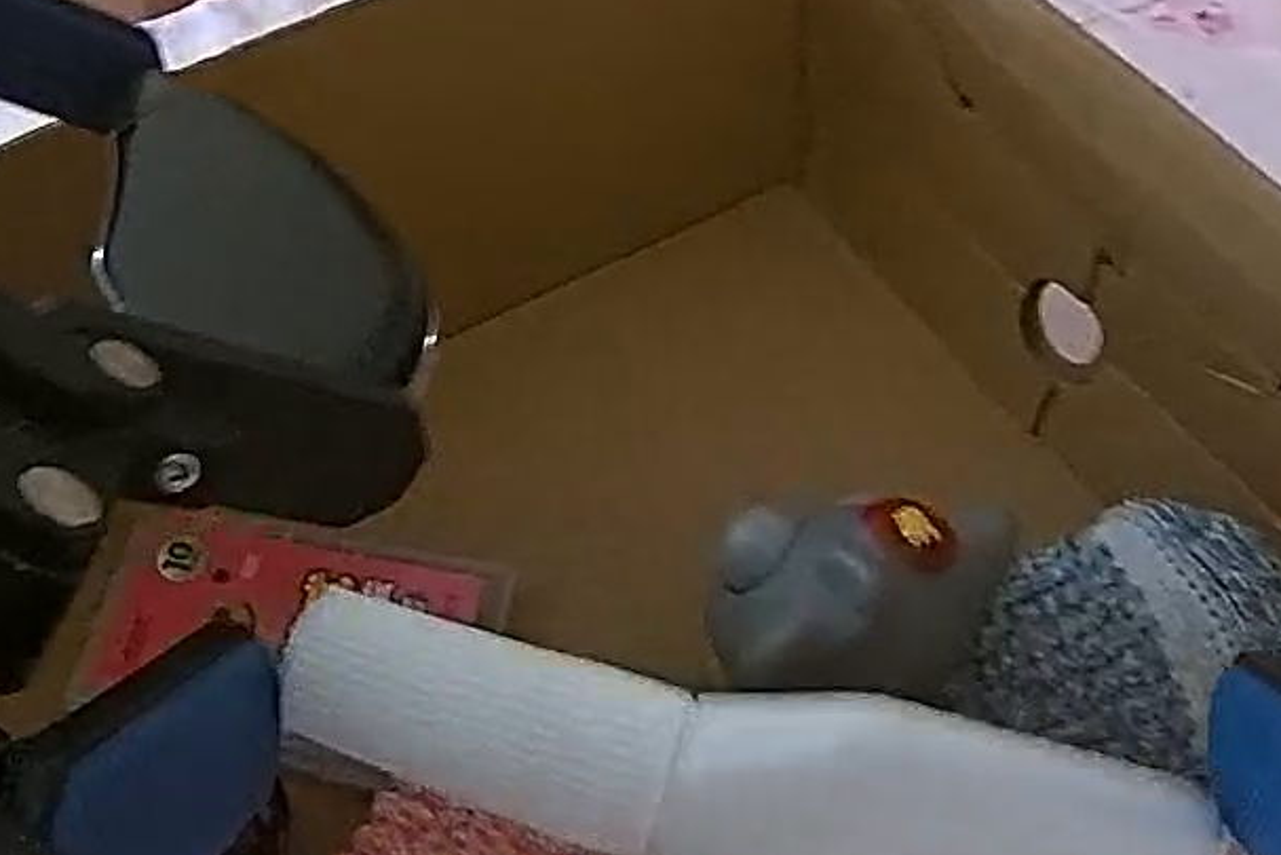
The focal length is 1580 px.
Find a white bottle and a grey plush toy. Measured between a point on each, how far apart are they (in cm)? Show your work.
White bottle: pixel (862, 807), depth ≈ 12.0 cm
Grey plush toy: pixel (834, 556), depth ≈ 26.1 cm
Gap in the image plane ≈ 0.6 cm
Depth gap = 26.1 − 12.0 = 14.1 cm
Distance = √(gap in the image plane² + depth gap²) = √(0.6² + 14.1²) = 14.1 cm
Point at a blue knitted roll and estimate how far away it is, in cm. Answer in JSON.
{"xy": [1149, 606], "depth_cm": 28.8}
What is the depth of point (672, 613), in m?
0.333
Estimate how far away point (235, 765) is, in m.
0.125
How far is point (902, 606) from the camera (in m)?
0.261
